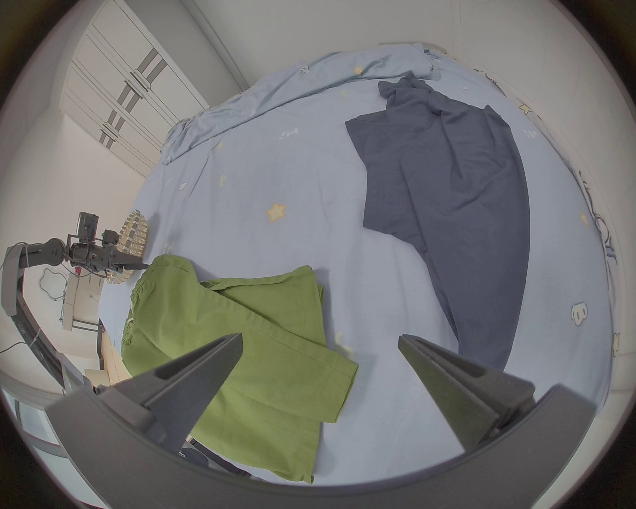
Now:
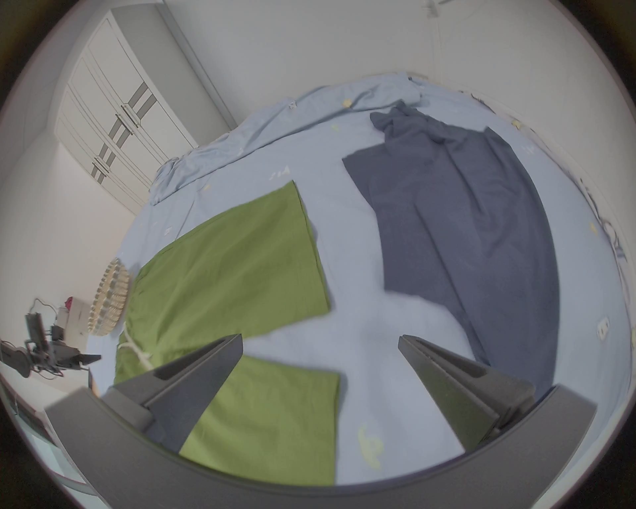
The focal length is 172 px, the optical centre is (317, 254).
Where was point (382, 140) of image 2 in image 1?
[383, 107]
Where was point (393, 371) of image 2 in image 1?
[363, 288]
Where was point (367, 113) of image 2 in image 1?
[376, 82]
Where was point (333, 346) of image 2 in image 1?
[319, 266]
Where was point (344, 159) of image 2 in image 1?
[347, 122]
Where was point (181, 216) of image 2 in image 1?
[196, 172]
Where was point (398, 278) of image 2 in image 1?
[374, 217]
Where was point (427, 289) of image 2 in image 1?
[397, 228]
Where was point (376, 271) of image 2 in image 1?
[359, 212]
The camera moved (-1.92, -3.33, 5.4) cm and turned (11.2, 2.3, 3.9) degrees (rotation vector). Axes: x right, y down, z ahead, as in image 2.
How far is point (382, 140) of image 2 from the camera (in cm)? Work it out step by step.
Same point in image 1: (383, 107)
Lens distortion: too large to triangulate
Depth by eye ≈ 31.4 cm
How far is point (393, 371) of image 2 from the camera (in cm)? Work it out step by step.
Same point in image 1: (363, 288)
Lens distortion: too large to triangulate
Depth by eye ≈ 12.8 cm
